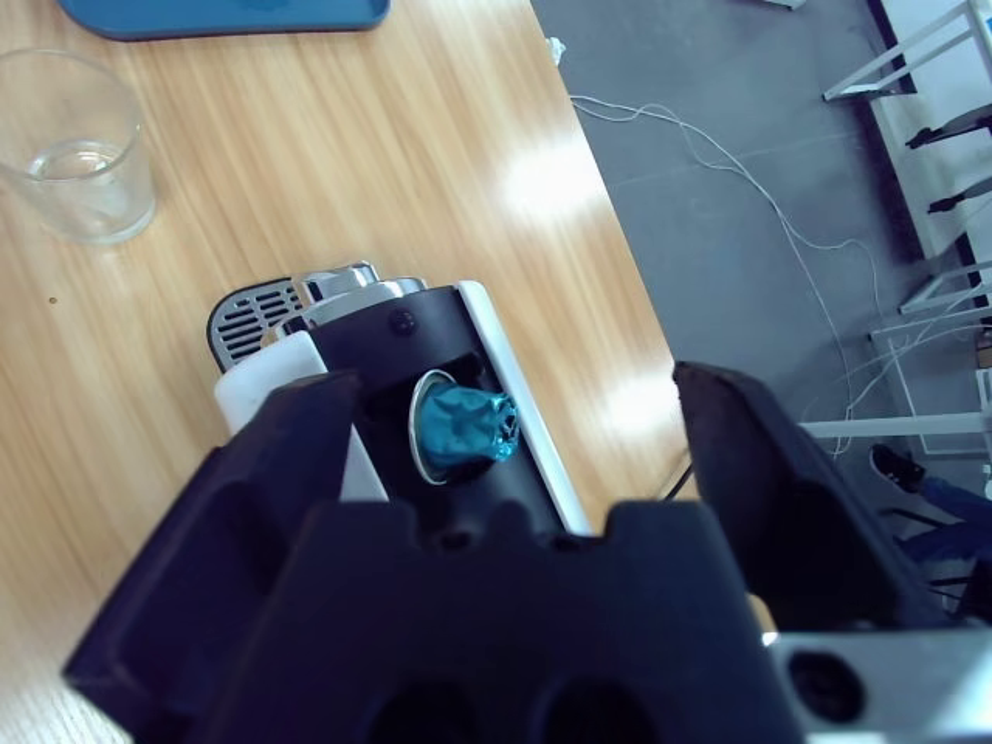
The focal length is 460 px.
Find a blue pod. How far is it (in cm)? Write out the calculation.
Position in the image: (462, 433)
Edges: (407, 433), (517, 411)
Apparent size = sqrt((517 - 407)^2 + (433 - 411)^2) = 112 px
Actual size: about 3.4 cm
Depth = focal length * actual size / apparent size = 460 * 3.4 / 112 = 14.0 cm
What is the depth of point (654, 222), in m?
1.721
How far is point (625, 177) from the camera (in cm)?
168.3
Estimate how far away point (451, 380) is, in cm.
14.5
